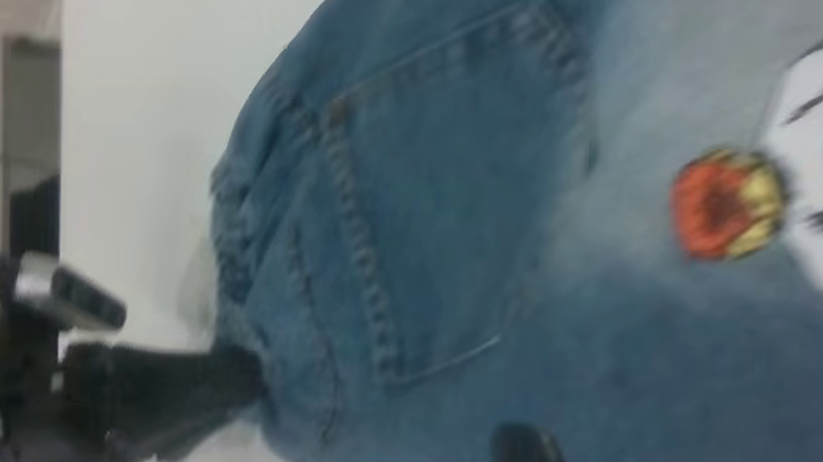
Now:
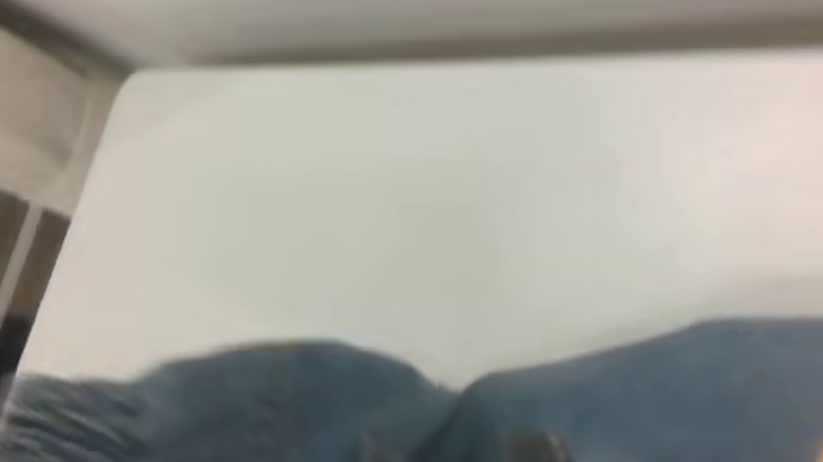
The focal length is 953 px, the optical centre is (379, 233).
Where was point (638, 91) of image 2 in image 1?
out of view
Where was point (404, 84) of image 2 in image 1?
out of view
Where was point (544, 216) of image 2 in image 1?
out of view
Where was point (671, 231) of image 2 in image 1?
out of view
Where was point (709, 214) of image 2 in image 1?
out of view
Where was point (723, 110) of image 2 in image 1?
out of view
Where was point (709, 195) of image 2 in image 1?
out of view
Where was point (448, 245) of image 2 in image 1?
out of view
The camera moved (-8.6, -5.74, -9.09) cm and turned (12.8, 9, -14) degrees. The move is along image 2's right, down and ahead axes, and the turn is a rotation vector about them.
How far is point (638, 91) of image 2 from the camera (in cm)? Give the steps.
In image 1: out of view, so can't triangulate
Depth ≈ 43.9 cm
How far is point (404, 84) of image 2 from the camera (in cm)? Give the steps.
In image 1: out of view, so can't triangulate
Depth ≈ 55.8 cm
